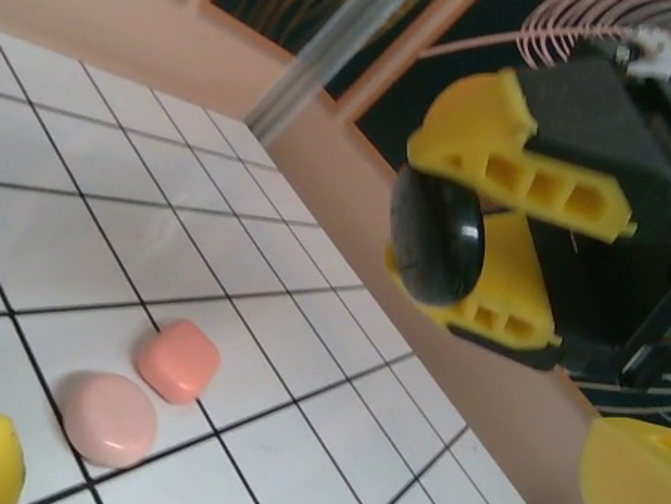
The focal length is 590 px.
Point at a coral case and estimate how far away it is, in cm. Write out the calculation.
Pixel: (176, 358)
Edge pixels: (153, 336), (205, 387)
Size in pixels = √((205 − 153)² + (387 − 336)²) = 73 px
Real size ≈ 4.5 cm
Depth = focal length × real size / size in pixels = 590 × 4.5 / 73 = 36.4 cm
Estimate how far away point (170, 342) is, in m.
0.362
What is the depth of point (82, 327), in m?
0.346
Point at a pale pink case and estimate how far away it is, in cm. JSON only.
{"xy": [109, 418], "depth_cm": 28.8}
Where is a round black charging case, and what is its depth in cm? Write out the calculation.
Pixel: (436, 236)
Edge pixels: (436, 176), (436, 306)
Size in pixels = 306 − 176 = 130 px
Real size ≈ 4.1 cm
Depth = focal length × real size / size in pixels = 590 × 4.1 / 130 = 18.6 cm
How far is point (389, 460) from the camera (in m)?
0.493
